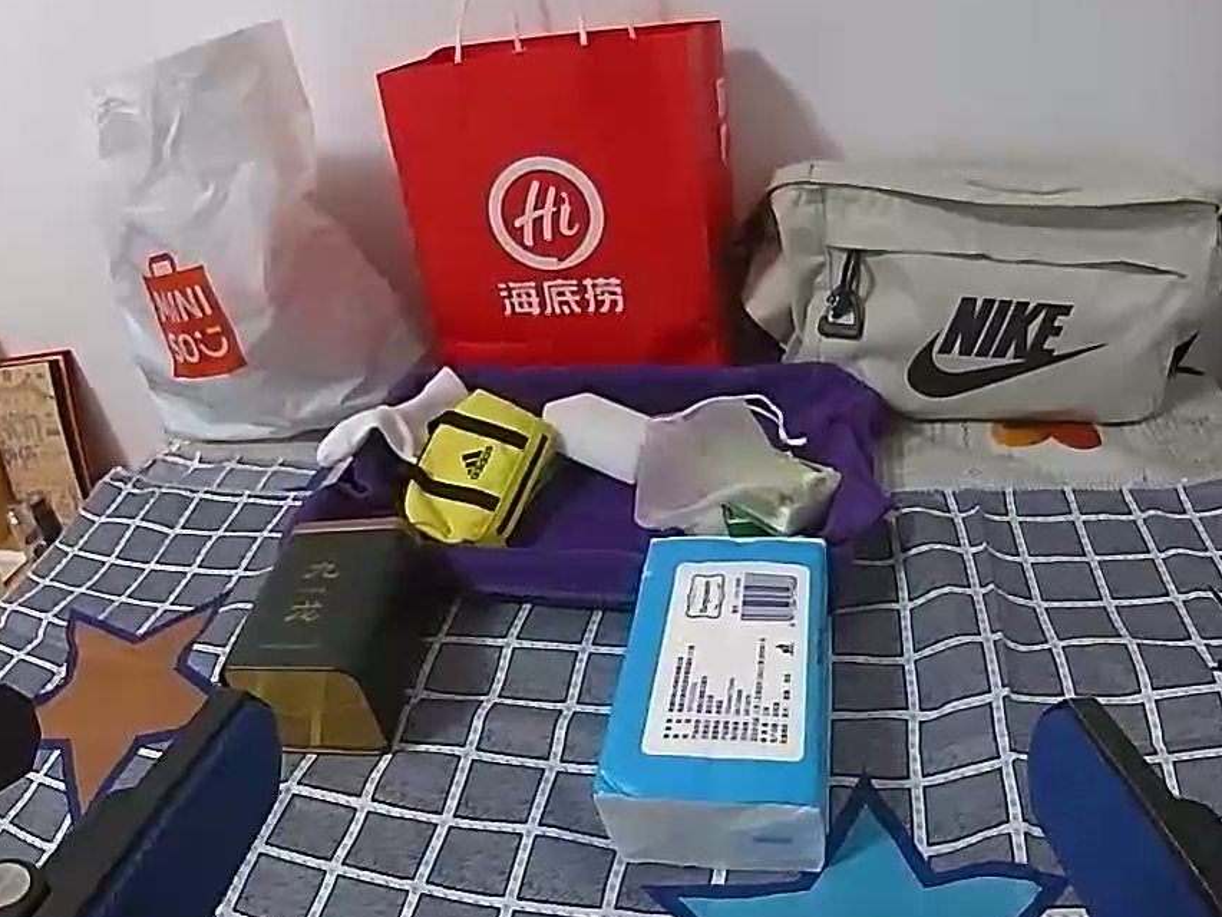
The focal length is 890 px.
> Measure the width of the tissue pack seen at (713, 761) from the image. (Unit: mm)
About 89 millimeters.
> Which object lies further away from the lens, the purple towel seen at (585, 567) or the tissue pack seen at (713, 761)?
I think the purple towel.
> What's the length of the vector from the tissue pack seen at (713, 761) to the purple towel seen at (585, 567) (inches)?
My estimate is 6.7 inches.
